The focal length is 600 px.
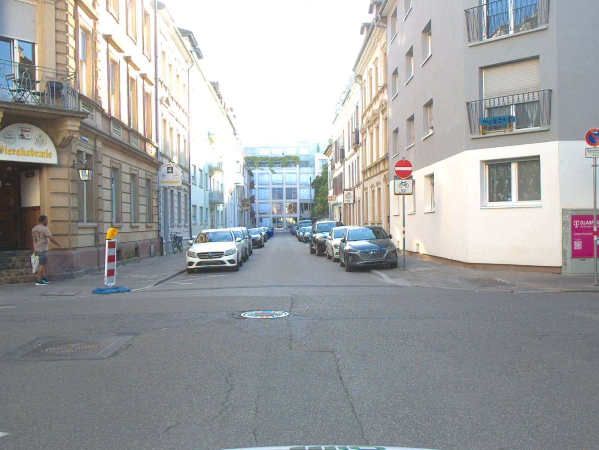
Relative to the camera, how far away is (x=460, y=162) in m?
18.7

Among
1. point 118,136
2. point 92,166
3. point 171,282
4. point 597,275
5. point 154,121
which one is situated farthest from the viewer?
point 154,121

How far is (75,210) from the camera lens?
59.1 feet

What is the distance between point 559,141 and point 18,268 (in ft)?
49.6

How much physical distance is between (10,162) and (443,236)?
1370 cm

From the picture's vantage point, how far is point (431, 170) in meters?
22.5

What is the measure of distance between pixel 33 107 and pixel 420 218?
14.7 m

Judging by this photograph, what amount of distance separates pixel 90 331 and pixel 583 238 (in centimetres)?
1251

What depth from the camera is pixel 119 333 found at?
8478mm

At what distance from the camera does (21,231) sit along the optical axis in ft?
60.0

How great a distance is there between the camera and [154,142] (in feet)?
97.0

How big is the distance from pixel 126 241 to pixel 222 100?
138 feet

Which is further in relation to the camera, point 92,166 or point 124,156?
point 124,156

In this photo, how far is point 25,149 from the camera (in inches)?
651

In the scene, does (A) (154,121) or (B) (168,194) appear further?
(B) (168,194)

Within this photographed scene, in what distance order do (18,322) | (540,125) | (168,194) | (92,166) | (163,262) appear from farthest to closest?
(168,194) → (163,262) → (92,166) → (540,125) → (18,322)

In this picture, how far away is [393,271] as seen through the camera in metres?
19.6

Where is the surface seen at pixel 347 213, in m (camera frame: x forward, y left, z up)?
(51.90, -4.16, 0.94)

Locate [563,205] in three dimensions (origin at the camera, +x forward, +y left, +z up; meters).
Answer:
(16.06, -7.06, 0.50)

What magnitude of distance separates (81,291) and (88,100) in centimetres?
653

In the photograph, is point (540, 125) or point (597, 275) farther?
point (540, 125)

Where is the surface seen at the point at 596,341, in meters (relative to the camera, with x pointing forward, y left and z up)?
(7.78, -3.84, -1.43)

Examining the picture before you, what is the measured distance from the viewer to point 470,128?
17.8m
